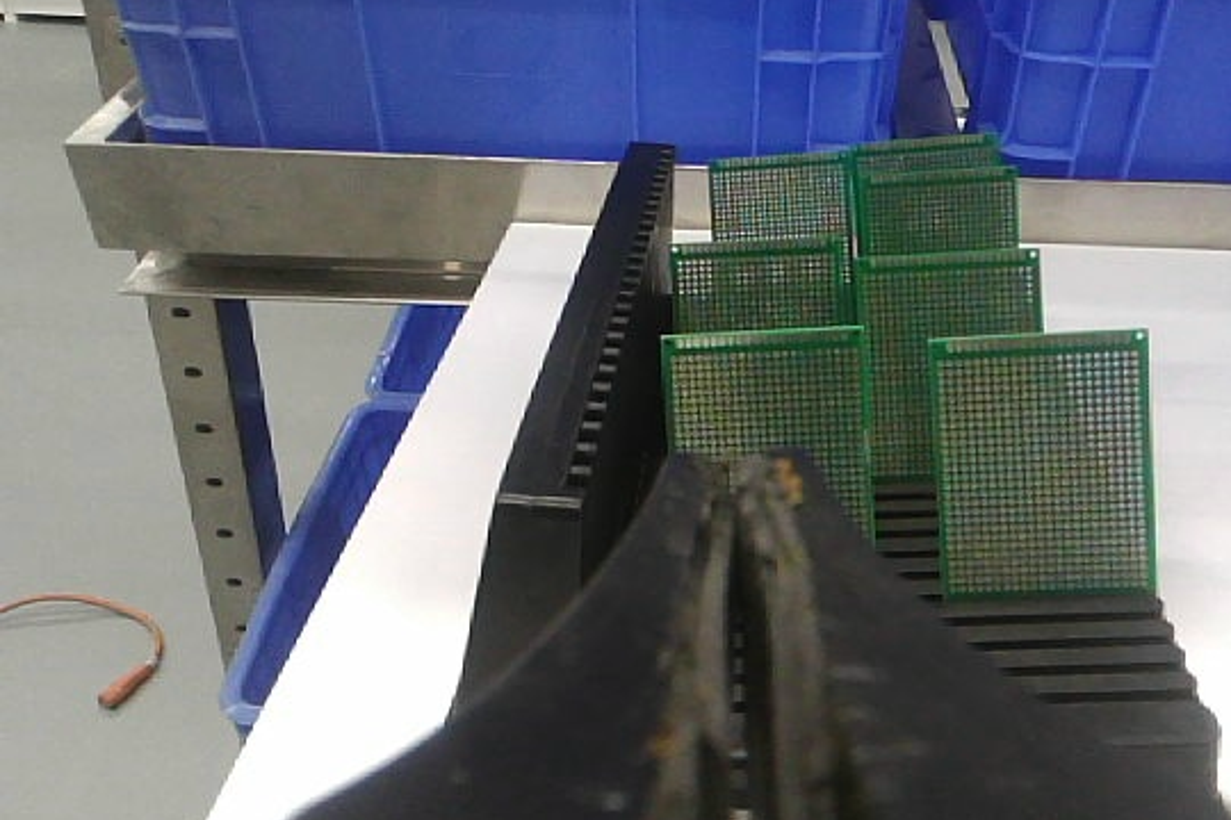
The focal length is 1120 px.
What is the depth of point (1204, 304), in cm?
55.7
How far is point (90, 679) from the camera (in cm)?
128.3
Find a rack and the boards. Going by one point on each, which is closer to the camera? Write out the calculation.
Rack: pixel (543, 561), depth ≈ 25.8 cm
Boards: pixel (1036, 461), depth ≈ 31.9 cm
Depths: 25.8 < 31.9
Answer: rack
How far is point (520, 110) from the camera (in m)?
0.599
